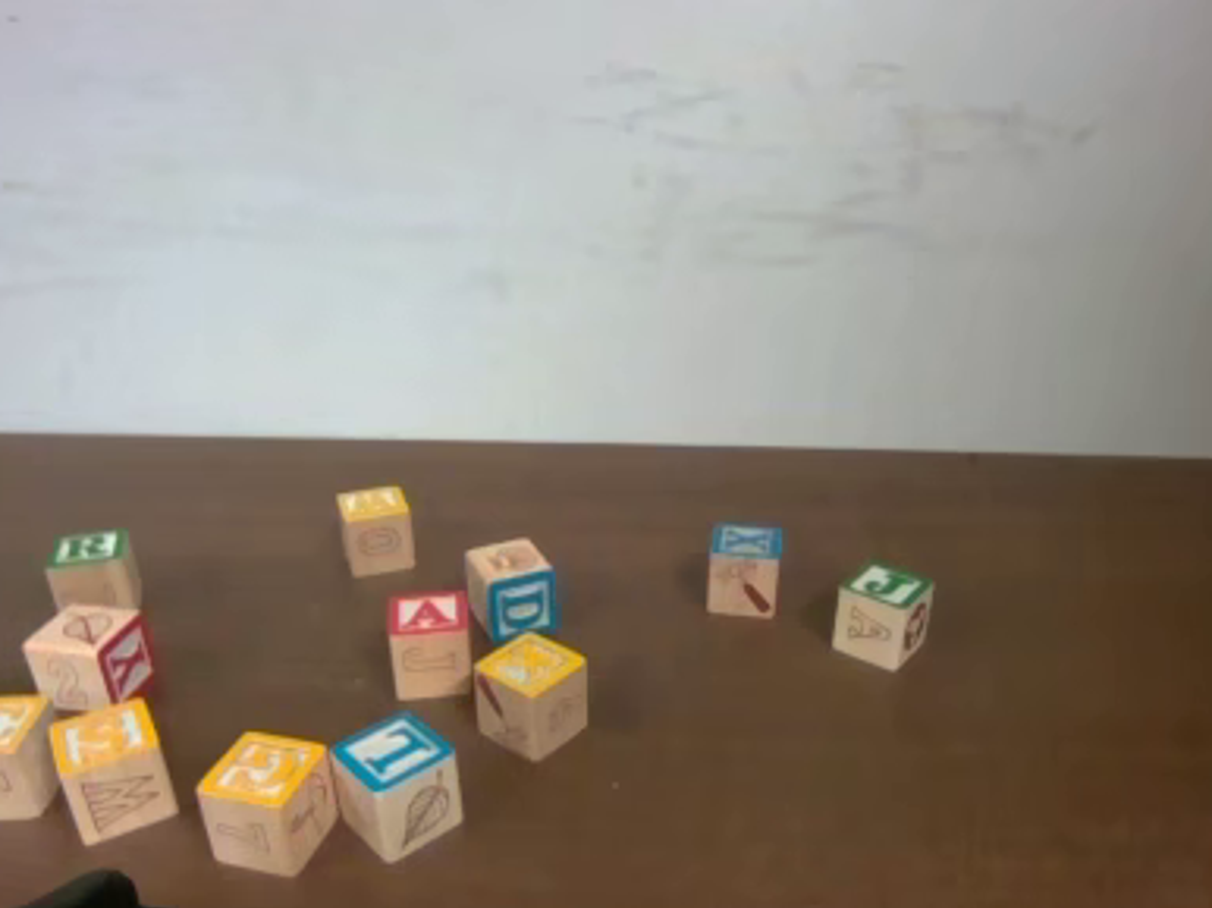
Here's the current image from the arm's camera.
Operator: Please work out how wide the block at (268, 783) is. (Unit: cm)
Robot: 4.4 cm
Operator: How far away does the block at (268, 783) sit from the point where this was shot? (Unit: cm)
Robot: 31.8 cm
